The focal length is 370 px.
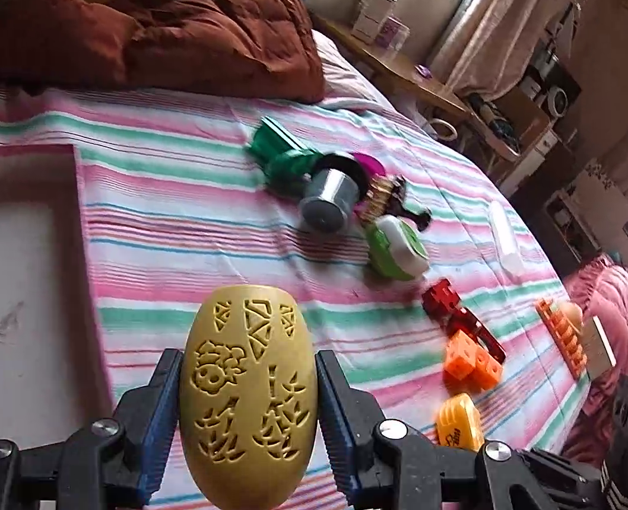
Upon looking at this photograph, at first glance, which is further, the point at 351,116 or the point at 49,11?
the point at 351,116

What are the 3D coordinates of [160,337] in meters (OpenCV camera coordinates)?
(-0.080, 0.044, 0.177)

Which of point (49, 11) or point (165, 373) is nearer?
point (165, 373)

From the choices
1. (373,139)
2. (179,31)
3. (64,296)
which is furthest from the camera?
(373,139)

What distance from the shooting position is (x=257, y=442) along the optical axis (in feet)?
0.287

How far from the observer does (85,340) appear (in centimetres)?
15.0

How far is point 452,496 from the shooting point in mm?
67

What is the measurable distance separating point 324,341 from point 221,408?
151 mm

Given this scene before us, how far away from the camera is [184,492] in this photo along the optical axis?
5.24 inches

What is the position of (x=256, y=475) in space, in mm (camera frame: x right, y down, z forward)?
(-13, 58, 82)

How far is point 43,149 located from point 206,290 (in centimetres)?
14.3

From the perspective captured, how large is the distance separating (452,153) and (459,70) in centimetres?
106.3

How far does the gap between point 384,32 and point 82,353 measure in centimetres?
140.4

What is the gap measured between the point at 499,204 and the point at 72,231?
0.646 metres

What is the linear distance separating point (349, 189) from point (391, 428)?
24.8cm

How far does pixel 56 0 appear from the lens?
203 millimetres

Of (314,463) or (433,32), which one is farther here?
(433,32)

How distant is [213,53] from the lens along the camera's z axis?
0.343 meters

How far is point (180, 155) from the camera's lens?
11.29 inches

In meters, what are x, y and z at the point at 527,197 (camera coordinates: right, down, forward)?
(1.630, -0.425, 2.382)

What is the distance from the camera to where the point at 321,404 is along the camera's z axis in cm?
10.0

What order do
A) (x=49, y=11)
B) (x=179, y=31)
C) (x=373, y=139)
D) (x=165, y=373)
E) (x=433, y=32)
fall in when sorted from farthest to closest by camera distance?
(x=433, y=32) > (x=373, y=139) > (x=179, y=31) > (x=49, y=11) > (x=165, y=373)

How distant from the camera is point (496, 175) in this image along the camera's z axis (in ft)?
6.586
